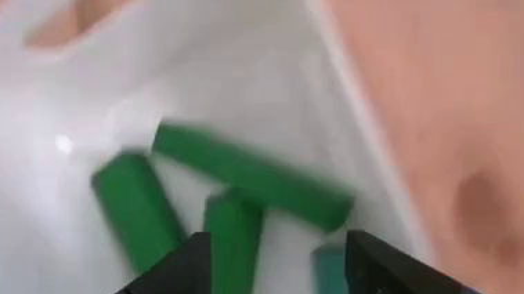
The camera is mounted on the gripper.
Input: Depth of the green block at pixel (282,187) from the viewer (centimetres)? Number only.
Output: 16.3
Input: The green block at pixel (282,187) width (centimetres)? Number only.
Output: 1.5
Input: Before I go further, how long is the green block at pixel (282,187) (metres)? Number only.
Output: 0.080
